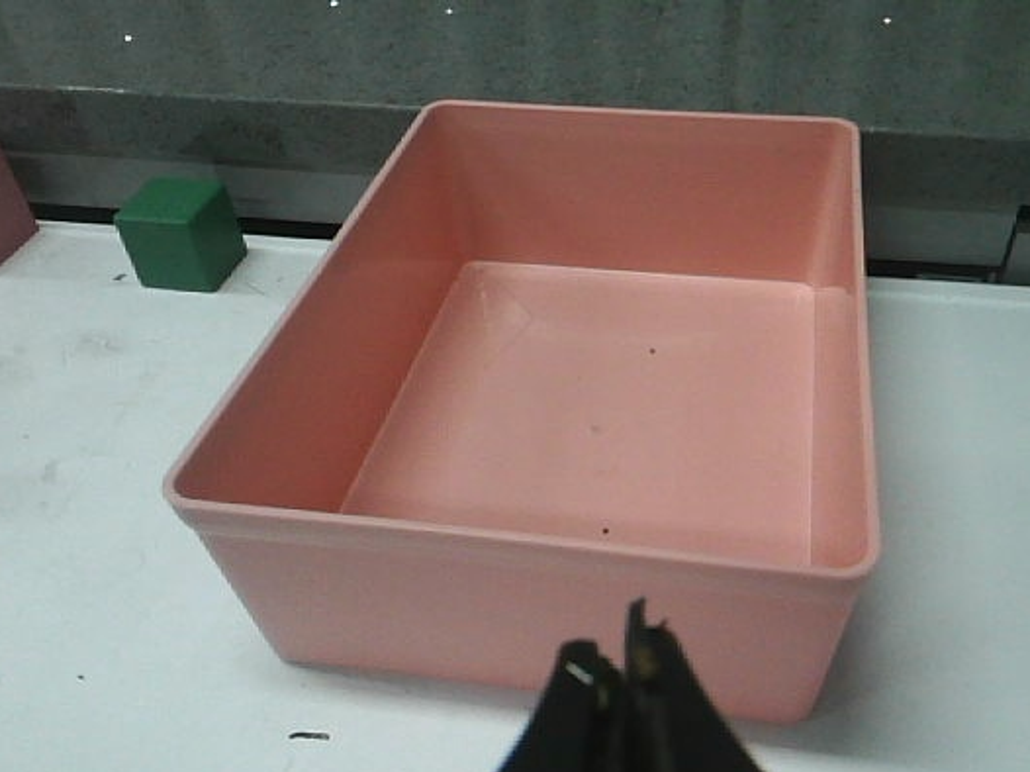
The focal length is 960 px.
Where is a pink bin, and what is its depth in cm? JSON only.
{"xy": [559, 390], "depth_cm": 51.2}
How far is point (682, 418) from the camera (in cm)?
49.5
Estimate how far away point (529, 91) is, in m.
0.574
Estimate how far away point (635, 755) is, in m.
0.093
